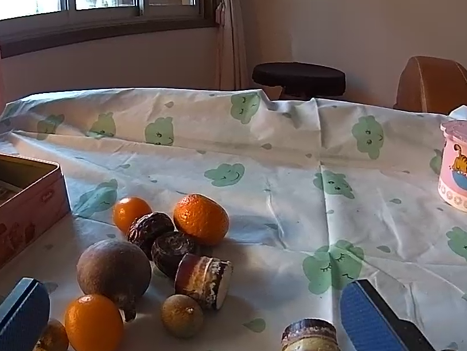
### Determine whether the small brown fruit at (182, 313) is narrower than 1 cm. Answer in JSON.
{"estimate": false}

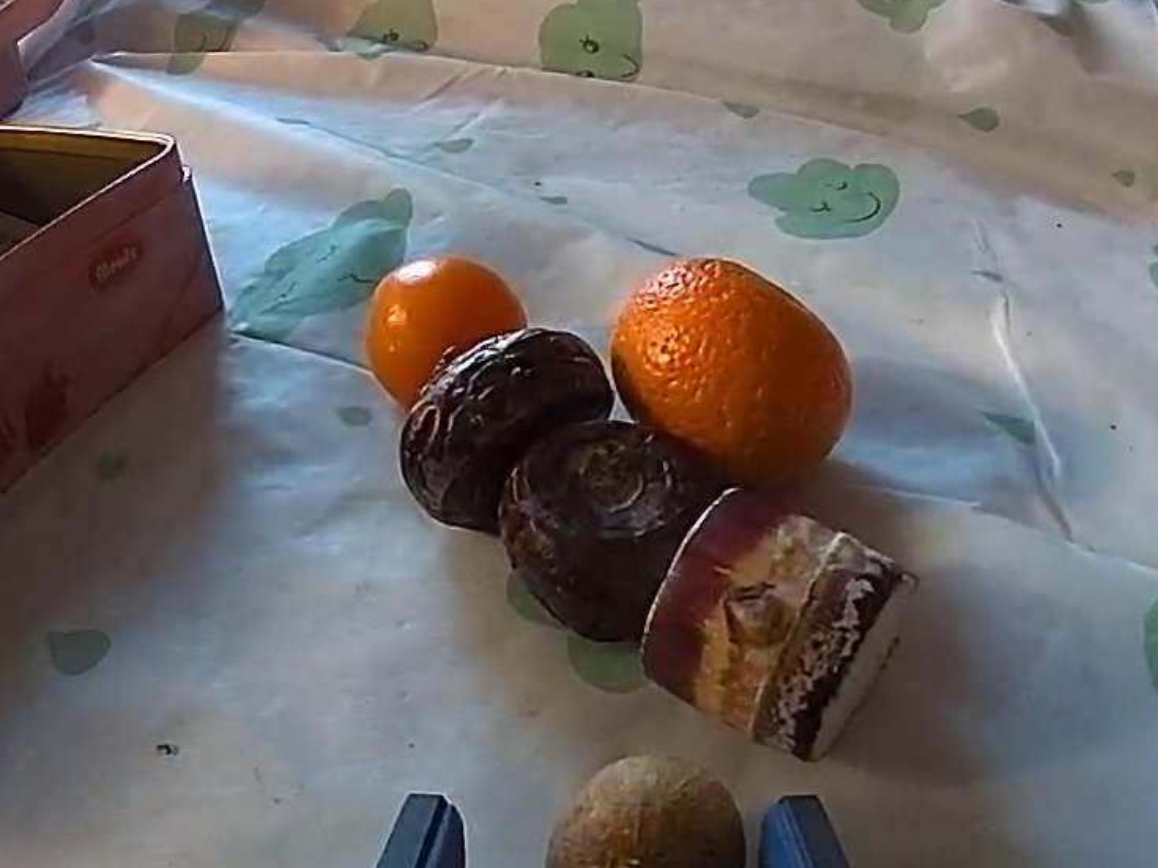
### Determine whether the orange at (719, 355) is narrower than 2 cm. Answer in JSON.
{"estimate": false}

